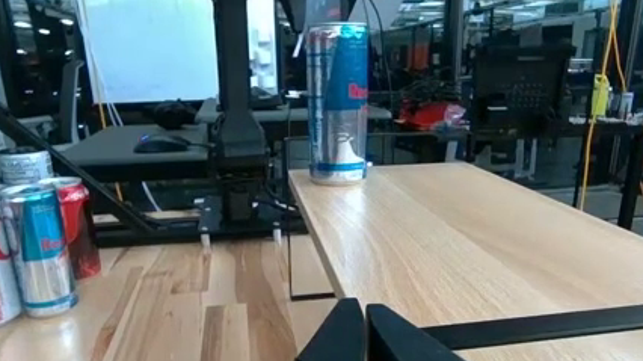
(1) Tell me the actual length of the blue can at 27,200. Answer in cm.
Solution: 14.0 cm.
(2) I want to know how far the blue can at 27,200 is from the camera. Answer in cm.
Solution: 49.4 cm.
